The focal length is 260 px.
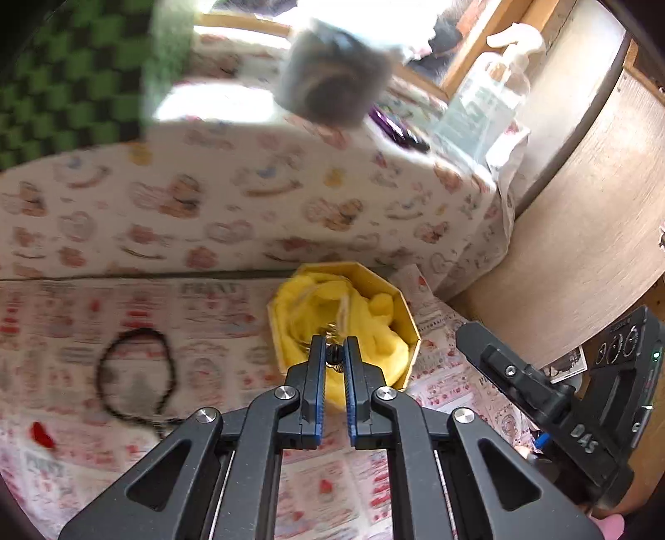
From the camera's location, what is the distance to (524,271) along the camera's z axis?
0.28 meters

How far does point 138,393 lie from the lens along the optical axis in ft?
0.43

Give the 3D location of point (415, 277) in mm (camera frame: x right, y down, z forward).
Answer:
(94, 0, 274)

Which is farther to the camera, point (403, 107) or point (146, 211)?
point (403, 107)

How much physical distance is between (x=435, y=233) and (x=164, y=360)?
0.30 m

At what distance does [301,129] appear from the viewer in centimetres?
13.7

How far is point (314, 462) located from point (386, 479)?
0.210 ft

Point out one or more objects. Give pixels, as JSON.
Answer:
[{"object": "black bead bracelet", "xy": [137, 374]}]

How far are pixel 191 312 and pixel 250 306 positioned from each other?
0.05 m

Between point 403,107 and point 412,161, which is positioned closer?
point 412,161

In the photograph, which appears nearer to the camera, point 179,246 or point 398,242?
point 179,246

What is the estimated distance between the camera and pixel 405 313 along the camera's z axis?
218 millimetres

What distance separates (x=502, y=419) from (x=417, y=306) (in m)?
0.22

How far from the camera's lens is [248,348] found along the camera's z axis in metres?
0.19

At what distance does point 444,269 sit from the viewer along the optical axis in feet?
1.02

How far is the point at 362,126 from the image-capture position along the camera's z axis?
0.18 metres

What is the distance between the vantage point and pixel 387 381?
0.17 m

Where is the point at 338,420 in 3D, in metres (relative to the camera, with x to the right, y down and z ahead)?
(0.006, 0.115, 0.181)
